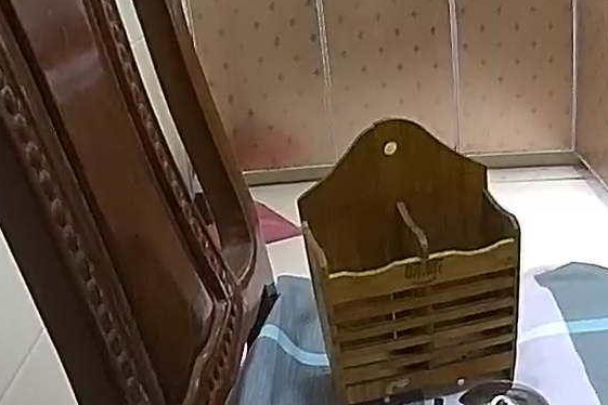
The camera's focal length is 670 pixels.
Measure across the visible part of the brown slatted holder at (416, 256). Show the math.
Real span ≈ 21.3 cm
Edge pixels: (389, 119), (443, 392)
Span in the image = √((443 - 389)² + (392 - 119)²) = 278 px
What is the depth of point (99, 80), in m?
0.360
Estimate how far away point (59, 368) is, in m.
0.984
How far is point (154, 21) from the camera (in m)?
0.481
